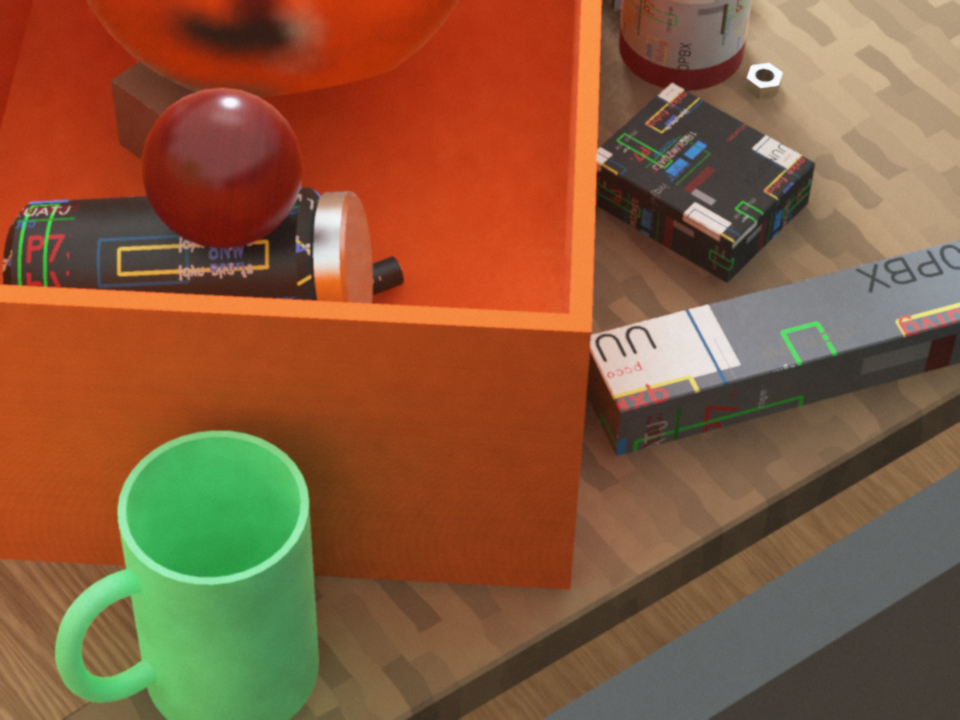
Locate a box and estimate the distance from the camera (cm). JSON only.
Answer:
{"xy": [701, 181], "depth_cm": 113.7}

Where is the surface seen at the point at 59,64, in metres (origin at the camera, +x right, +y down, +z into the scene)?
(-0.215, -0.151, 1.219)

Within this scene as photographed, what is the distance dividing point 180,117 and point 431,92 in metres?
0.262

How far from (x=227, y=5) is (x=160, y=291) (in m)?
0.128

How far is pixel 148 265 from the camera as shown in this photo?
1019 mm

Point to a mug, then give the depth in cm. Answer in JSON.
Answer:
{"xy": [204, 622], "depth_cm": 90.4}

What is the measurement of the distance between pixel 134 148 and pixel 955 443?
3.751 feet

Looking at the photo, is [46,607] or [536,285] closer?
[46,607]

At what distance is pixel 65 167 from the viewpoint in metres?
1.172

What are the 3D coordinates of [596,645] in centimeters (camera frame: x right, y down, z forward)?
(9.7, 23.8, 199.0)

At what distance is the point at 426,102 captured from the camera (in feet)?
3.955

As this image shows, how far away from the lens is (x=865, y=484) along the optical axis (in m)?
2.102

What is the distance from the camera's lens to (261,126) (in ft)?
3.185

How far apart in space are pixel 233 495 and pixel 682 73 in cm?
38.0

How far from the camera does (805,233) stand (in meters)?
1.158

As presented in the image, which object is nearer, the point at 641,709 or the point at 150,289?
the point at 641,709

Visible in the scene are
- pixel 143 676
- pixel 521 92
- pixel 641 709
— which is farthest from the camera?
pixel 521 92

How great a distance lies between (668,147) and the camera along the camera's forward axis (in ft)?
3.778

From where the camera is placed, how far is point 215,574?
3.279ft
